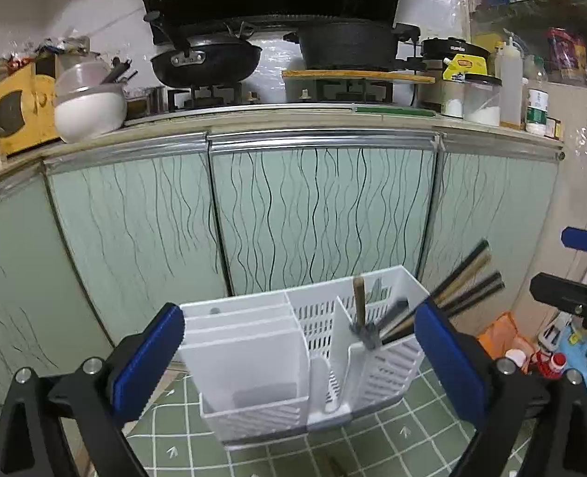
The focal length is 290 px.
Is the white slotted plastic utensil caddy at <298, 367> farther from the camera than the spot at pixel <302, 279>?
=> no
Camera-to-spot at pixel <481, 125> range? Use metres. Reply in plain English.
=> Roughly 0.487m from the viewpoint.
I want to know how far the spot at pixel <287, 420> is from the camera. Use metres. Reply in plain English.
=> 0.259m, roughly.
